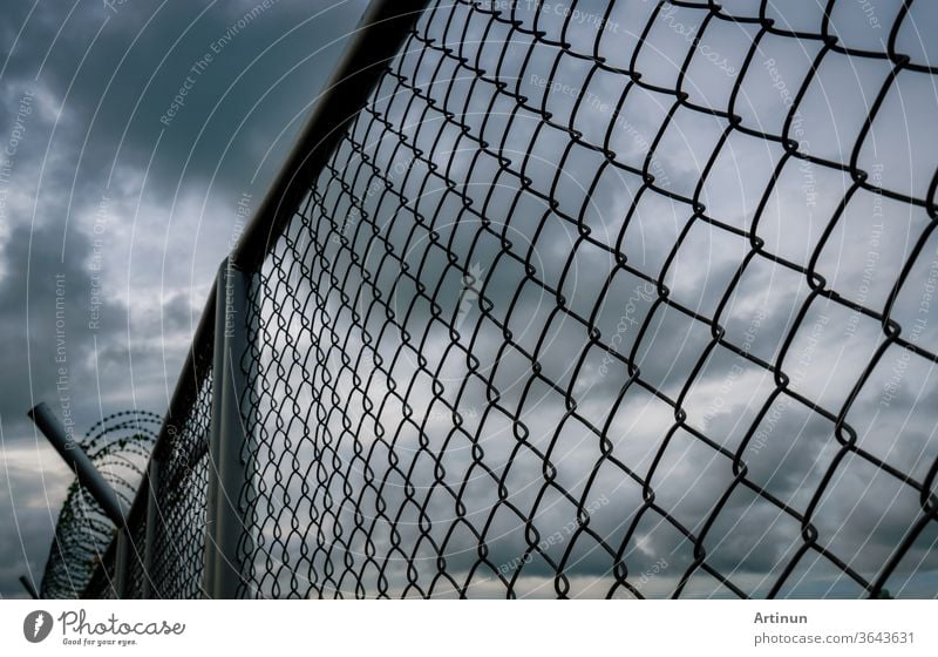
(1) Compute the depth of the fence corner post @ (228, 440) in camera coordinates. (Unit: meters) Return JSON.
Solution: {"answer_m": 1.72}
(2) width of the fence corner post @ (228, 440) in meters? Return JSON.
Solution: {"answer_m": 0.06}
